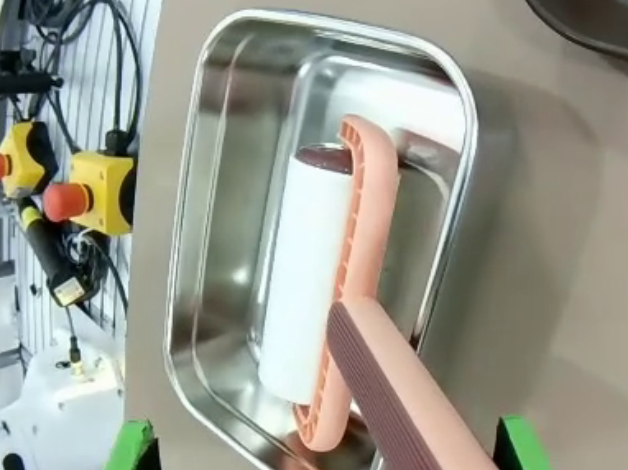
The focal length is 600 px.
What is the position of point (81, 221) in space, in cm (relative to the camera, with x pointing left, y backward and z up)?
(25.2, -61.4, 1.8)

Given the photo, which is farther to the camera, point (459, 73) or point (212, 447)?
point (212, 447)

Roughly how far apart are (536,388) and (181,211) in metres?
0.168

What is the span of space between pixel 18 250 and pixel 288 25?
818mm

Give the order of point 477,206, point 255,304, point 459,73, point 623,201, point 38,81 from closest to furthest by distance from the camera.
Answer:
point 459,73 < point 623,201 < point 477,206 < point 255,304 < point 38,81

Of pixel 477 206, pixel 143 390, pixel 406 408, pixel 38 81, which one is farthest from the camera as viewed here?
pixel 38 81

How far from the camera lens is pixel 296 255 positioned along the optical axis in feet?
0.748

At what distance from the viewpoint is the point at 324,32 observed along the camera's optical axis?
20.5cm

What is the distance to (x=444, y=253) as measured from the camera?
0.592 ft

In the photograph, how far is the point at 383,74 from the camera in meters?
0.247

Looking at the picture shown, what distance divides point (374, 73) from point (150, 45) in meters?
0.419

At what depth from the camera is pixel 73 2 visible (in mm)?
672

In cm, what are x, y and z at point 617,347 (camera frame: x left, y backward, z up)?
(-11.2, -19.8, -4.0)

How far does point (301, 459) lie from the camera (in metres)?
0.250

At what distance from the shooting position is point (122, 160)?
591 millimetres

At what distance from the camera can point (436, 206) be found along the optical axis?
0.239 m

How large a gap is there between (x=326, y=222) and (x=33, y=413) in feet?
1.835

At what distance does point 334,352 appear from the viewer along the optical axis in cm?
19.8

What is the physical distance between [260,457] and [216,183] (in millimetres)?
124

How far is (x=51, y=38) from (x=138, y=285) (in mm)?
497

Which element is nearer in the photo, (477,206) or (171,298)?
(477,206)

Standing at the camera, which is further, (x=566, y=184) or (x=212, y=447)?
(x=212, y=447)

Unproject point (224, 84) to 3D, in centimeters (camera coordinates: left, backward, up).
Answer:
(3.8, -24.6, 6.4)
